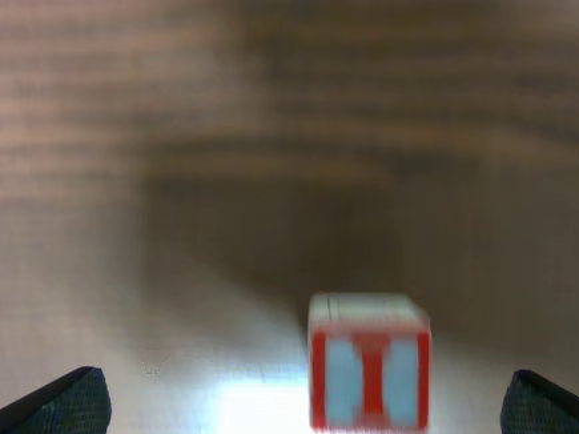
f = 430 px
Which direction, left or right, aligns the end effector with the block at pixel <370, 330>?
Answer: right
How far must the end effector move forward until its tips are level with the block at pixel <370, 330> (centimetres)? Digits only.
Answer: 1.4
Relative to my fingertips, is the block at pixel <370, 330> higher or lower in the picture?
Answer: higher
